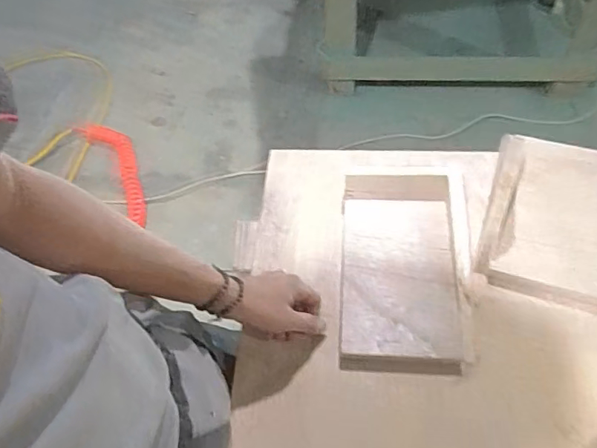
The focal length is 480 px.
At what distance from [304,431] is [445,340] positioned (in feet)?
0.638

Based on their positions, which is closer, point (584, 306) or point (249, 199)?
point (584, 306)

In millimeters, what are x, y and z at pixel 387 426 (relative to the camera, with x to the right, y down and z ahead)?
(101, 229, 545)

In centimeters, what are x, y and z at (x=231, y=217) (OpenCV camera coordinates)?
(-27.5, -2.6, 197.8)

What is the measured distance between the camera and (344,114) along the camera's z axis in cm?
226.0

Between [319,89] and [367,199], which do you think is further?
[319,89]

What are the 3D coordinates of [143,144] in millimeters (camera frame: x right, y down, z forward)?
(-738, -380, 2300)

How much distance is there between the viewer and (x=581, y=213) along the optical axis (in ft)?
2.150

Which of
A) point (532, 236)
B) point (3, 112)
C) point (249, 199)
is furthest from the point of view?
point (249, 199)

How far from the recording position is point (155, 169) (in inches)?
85.38

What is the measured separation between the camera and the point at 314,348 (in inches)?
23.50

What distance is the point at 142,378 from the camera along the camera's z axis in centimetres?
35.3

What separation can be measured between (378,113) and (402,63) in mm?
242

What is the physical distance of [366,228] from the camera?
675 mm

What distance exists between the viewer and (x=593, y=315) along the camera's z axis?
0.588m

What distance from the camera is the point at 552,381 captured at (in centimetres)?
55.2

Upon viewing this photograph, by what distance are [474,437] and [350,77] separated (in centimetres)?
196.1

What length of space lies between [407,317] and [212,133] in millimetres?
1905

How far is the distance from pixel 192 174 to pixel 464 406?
1765 mm

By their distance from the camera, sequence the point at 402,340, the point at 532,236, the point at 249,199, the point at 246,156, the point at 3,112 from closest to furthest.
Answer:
the point at 3,112 → the point at 402,340 → the point at 532,236 → the point at 249,199 → the point at 246,156

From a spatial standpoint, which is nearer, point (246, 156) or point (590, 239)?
point (590, 239)

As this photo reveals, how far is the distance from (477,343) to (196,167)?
5.754 ft

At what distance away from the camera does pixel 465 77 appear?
6.895ft
